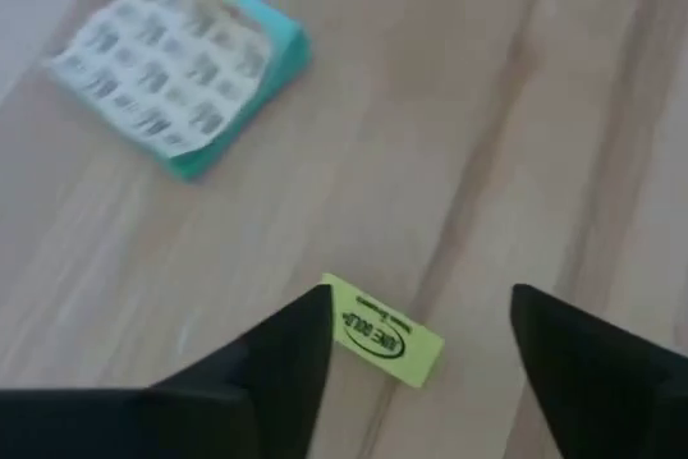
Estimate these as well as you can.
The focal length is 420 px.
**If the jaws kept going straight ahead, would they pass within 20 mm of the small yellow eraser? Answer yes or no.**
no

